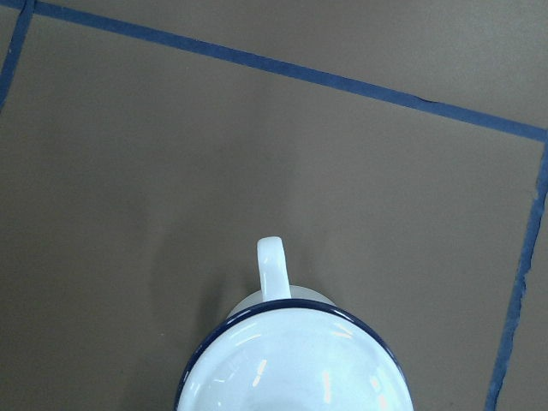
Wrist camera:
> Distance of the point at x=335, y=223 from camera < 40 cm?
Yes
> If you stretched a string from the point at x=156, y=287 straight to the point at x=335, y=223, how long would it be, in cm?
About 13.4 cm
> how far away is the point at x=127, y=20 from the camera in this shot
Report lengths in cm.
About 29.1 cm
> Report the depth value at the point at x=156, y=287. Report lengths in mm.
About 280 mm
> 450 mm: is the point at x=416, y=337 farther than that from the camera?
No
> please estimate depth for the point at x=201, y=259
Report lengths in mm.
About 282 mm
